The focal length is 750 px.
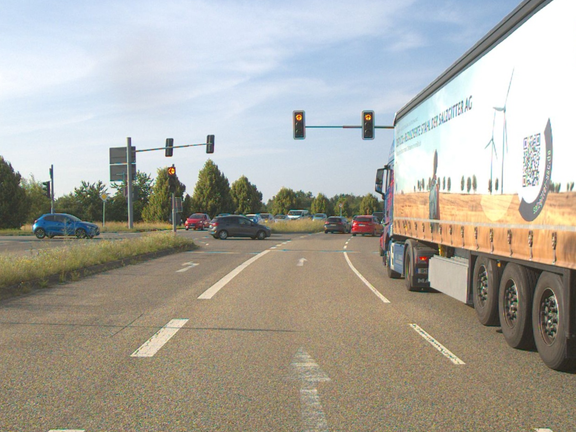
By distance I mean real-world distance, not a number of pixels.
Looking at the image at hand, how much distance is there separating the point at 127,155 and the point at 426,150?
49.1 metres

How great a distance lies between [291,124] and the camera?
39.8 m

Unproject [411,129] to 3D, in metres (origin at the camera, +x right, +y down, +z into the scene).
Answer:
(2.67, -1.79, 16.23)

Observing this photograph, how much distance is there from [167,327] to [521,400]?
538 cm

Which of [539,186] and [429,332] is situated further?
[429,332]

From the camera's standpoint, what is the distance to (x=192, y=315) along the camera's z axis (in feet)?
37.9

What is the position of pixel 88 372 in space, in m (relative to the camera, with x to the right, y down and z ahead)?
(-1.95, 1.46, 7.25)

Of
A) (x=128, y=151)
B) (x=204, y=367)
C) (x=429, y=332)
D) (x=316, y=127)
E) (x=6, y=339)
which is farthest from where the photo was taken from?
(x=128, y=151)

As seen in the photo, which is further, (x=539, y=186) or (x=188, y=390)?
(x=539, y=186)

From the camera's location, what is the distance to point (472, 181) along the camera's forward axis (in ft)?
36.4

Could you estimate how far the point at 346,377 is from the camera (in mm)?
7271

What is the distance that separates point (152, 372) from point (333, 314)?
201 inches

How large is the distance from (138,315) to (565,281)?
21.2ft

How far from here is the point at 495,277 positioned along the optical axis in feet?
33.3

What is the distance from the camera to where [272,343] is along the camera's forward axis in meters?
8.99

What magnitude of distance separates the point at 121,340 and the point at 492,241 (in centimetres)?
500

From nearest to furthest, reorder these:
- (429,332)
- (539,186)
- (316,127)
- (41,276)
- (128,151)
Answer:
1. (539,186)
2. (429,332)
3. (41,276)
4. (316,127)
5. (128,151)

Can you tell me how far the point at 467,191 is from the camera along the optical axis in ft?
36.9

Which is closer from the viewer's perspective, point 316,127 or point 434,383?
point 434,383

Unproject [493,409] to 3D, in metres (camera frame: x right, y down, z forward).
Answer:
(1.67, 1.50, 6.10)

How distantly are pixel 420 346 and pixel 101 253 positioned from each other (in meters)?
15.0

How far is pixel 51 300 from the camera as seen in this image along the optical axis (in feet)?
43.9

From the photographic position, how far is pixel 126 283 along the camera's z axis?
1695 centimetres
